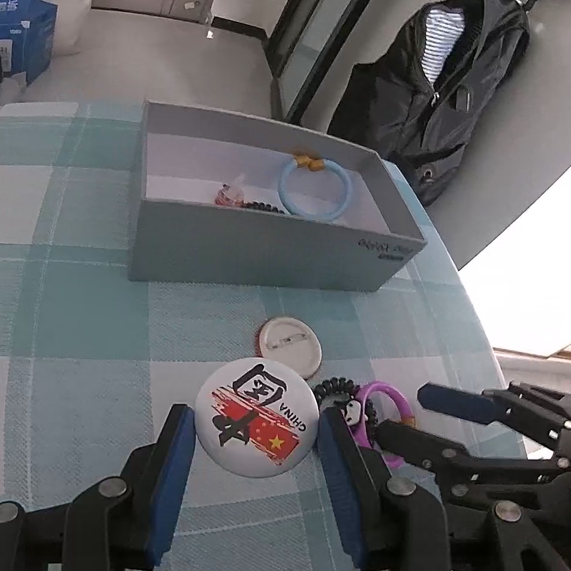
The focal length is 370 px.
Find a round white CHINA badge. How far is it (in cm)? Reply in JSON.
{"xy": [255, 428], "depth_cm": 11.8}
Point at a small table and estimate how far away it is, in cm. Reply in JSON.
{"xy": [14, 339], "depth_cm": 16.0}
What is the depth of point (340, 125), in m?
0.591
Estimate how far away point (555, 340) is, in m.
0.833
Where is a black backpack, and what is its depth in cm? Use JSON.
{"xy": [441, 99], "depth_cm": 40.3}
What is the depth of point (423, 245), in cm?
22.3
